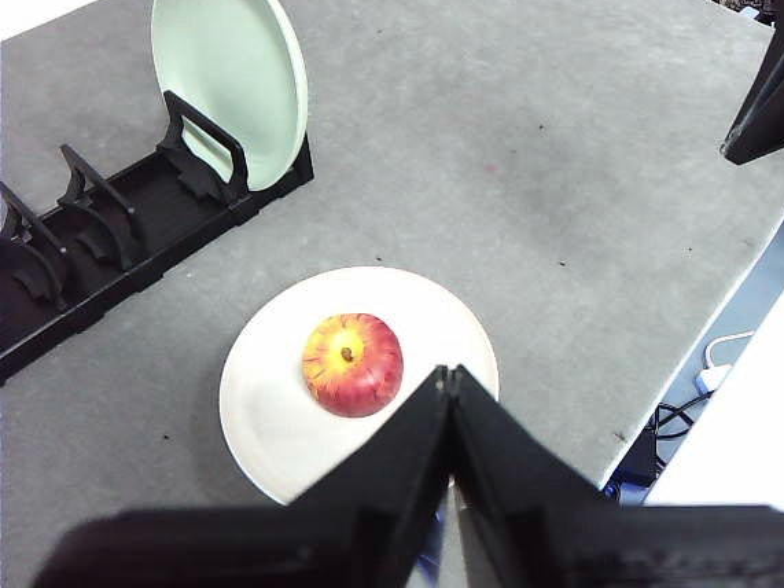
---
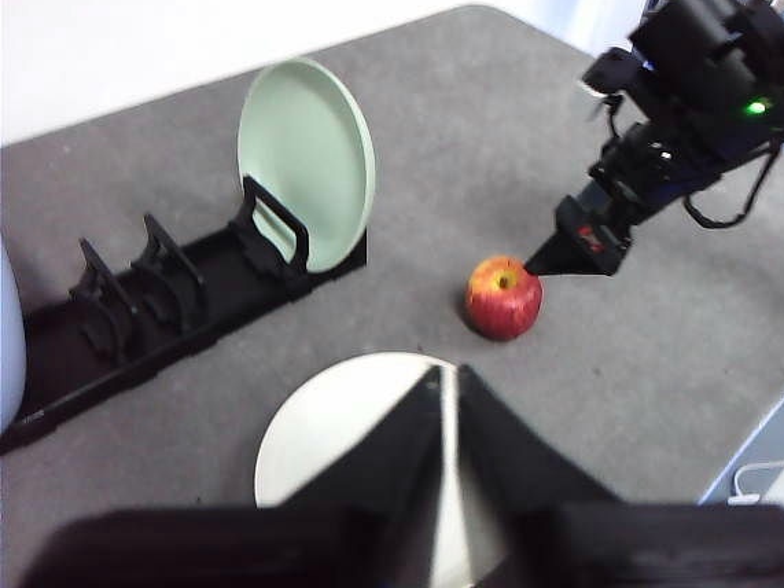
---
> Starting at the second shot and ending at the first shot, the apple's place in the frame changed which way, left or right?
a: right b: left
b: left
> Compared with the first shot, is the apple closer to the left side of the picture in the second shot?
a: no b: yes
a: no
